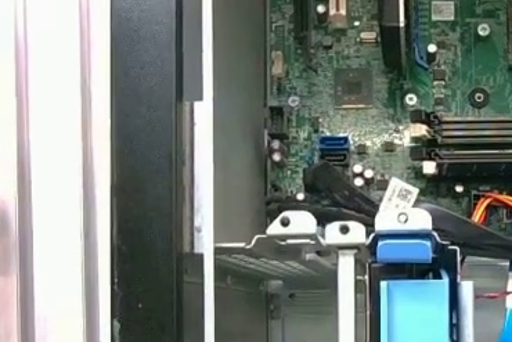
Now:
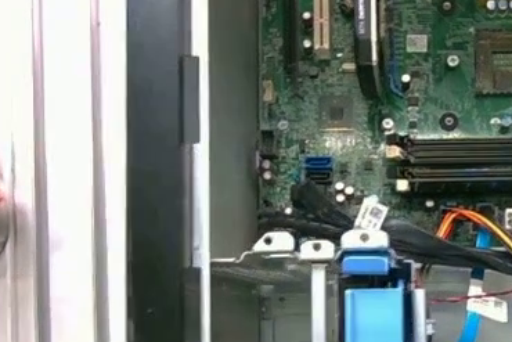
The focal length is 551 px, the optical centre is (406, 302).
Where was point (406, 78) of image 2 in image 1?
[432, 48]
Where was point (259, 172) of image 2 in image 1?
[267, 153]
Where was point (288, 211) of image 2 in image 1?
[300, 196]
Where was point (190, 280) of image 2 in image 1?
[190, 268]
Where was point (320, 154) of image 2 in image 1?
[335, 133]
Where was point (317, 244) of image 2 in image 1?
[344, 226]
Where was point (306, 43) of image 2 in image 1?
[320, 9]
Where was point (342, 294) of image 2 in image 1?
[375, 286]
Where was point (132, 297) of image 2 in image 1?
[118, 289]
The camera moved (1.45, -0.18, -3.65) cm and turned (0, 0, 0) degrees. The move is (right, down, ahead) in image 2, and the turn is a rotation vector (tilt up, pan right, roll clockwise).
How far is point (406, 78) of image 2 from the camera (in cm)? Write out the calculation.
In image 1: (432, 48)
Lens distortion: small
With the camera's turn undone = (432, 48) rotated by (0, 0, 0) degrees = (432, 48)
Disparity in y = 48 − 78 = -30 px
Pixels from centre = 48 − 302 = -254 px
Depth = (focal length × move down − pixels from centre × move ahead) / disparity = (551 × (-0.18) − (-254) × (-3.65)) / (-30) = (-99.18 − 927.1) / (-30) = -1026.28 / (-30) = 34.2 cm
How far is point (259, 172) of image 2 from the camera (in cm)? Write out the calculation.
In image 1: (267, 153)
Lens distortion: small
With the camera's turn undone = (267, 153) rotated by (0, 0, 0) degrees = (267, 153)
Disparity in y = 153 − 172 = -19 px
Pixels from centre = 153 − 302 = -149 px
Depth = (focal length × move down − pixels from centre × move ahead) / disparity = (551 × (-0.18) − (-149) × (-3.65)) / (-19) = (-99.18 − 543.85) / (-19) = -643.03 / (-19) = 33.8 cm
